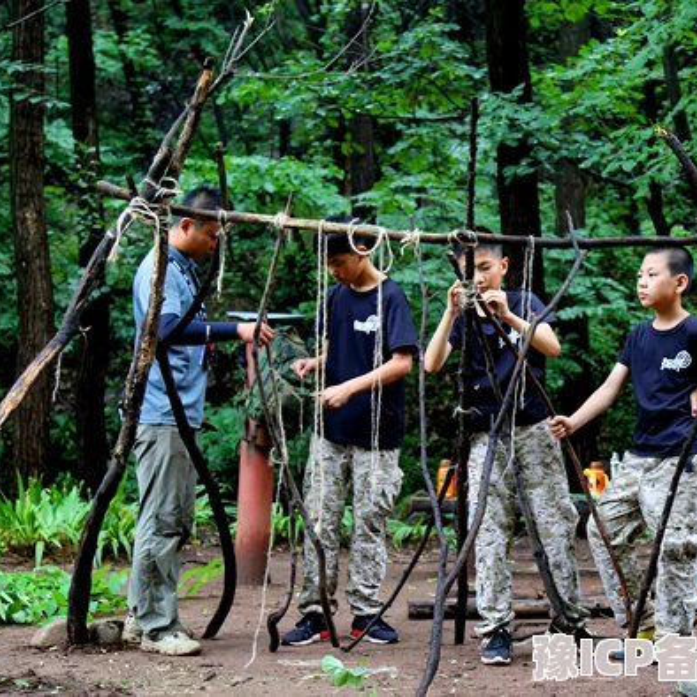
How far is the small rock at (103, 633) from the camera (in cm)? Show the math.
Opposite edges: (87, 631), (122, 631)
True span ≈ 16.7 cm
Span in the image = 122 - 87 = 35 px
Focal length ≈ 1130 px
Distance = focal length × true span / span in the image = 1130 × 16.7 / 35 = 539.2 cm
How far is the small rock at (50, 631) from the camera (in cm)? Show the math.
Opposite edges: (30, 639), (67, 638)
True span ≈ 18.0 cm
Span in the image = √((67 - 30)² + (639 - 638)²) = 37 px
Distance = focal length × true span / span in the image = 1130 × 18.0 / 37 = 549.7 cm
